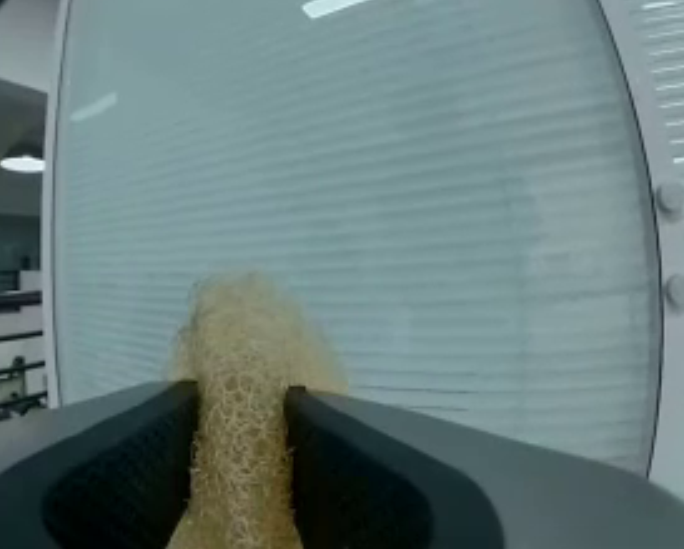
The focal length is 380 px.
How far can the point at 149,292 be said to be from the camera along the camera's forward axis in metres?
0.61

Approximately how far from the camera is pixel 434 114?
432mm

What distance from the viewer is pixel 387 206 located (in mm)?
464

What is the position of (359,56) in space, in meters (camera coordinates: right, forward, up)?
(0.034, 0.452, 0.284)

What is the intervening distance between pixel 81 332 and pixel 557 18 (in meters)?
0.98

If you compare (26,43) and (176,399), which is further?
(26,43)

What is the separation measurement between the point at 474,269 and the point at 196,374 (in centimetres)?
38.1

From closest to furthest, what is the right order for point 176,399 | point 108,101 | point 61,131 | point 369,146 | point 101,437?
point 101,437
point 176,399
point 369,146
point 108,101
point 61,131

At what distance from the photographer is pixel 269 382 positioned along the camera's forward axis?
4.41 inches

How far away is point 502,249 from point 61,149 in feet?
3.02

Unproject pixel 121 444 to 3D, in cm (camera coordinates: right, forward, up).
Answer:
(-4.4, 7.0, -3.8)

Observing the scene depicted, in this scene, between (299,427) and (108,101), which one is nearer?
(299,427)

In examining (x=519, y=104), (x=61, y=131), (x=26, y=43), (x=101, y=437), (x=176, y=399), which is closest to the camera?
(x=101, y=437)

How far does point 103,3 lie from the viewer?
2.054ft

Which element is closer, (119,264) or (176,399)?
(176,399)

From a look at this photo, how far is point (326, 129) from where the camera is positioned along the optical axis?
0.48 meters

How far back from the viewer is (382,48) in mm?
441

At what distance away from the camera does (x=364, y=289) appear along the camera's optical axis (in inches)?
19.00

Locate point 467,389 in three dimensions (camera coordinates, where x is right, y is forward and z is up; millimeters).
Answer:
(146, 450, -134)

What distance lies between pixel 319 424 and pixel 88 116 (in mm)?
863

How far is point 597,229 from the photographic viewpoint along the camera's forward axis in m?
0.39

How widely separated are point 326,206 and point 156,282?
0.34m

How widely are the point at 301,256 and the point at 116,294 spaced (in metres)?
0.41
